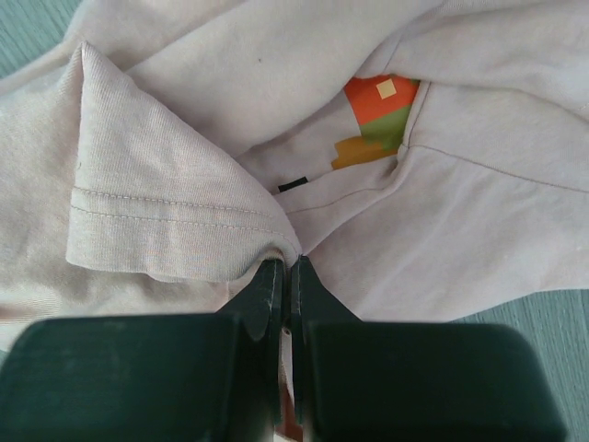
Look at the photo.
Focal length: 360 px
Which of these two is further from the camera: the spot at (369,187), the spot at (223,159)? The more distant is the spot at (369,187).
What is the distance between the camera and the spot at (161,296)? It's roughly 6.2 inches from the lens.
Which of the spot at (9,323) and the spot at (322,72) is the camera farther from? The spot at (9,323), it's more distant.
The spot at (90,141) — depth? 4.9 inches or so.
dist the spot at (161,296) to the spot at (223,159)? Straight line: 2.8 inches.
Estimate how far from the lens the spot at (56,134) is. It's about 5.6 inches away.
